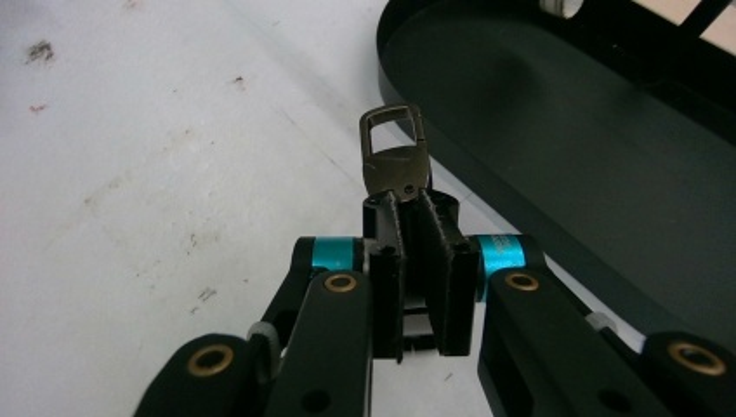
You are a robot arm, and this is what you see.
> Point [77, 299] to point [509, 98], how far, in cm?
Around 27.4 centimeters.
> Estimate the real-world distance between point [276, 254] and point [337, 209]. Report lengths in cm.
Around 4.1 centimeters.
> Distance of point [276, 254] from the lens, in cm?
Point [276, 254] sits about 20.3 centimeters away.
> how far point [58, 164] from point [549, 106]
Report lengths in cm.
Straight line: 30.9 centimeters.
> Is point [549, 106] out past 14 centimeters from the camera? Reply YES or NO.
YES
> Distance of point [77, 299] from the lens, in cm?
Around 19.7 centimeters.
